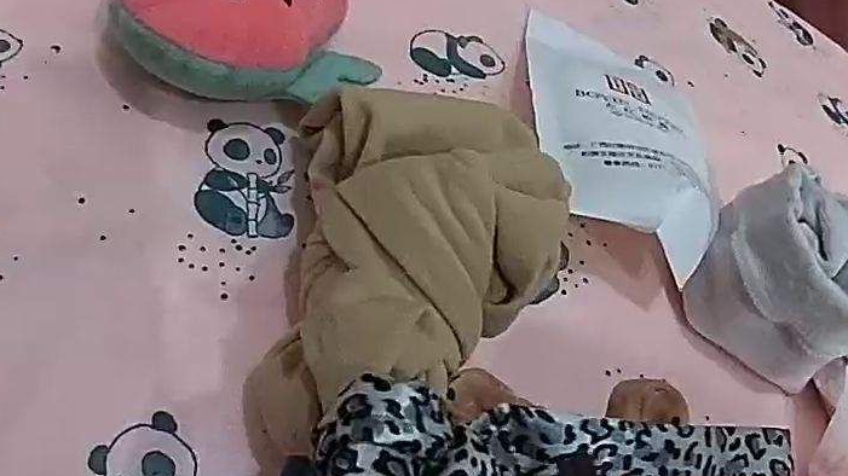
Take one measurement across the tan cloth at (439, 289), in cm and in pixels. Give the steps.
Physical size ≈ 4.7 cm
Edge pixels: (301, 260), (522, 307)
Size in the image = √((522 − 301)² + (307 − 260)²) = 226 px
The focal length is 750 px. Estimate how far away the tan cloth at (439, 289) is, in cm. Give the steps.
Distance from the camera = focal length × physical size / size in the image = 750 × 4.7 / 226 = 15.6 cm
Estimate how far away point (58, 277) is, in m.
0.148
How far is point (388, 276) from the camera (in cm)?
13.9
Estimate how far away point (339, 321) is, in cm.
13.0
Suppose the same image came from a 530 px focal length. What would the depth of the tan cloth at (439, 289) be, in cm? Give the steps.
Distance from the camera = focal length × physical size / size in the image = 530 × 4.7 / 226 = 11.0 cm
